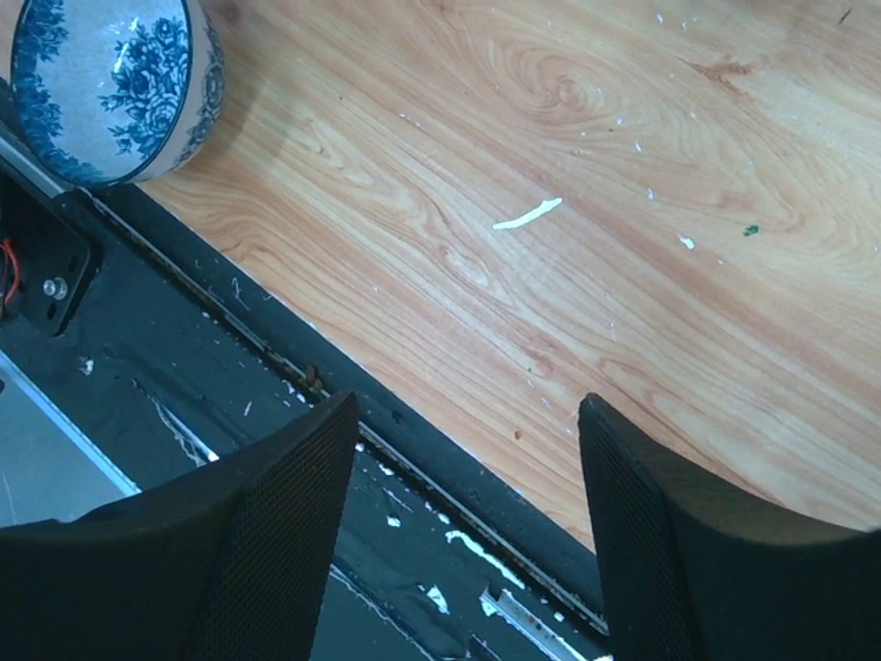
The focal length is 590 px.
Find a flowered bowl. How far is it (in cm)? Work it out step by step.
Position in the image: (116, 72)
Endpoints: (14, 93), (222, 93)
Size in the image = 222 - 14 = 208 px
Actual size ≈ 11.1 cm
Depth = focal length · actual size / size in the image = 590 · 11.1 / 208 = 31.5 cm
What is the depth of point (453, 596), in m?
0.293
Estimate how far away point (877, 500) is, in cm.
23.0
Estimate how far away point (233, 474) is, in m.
0.091
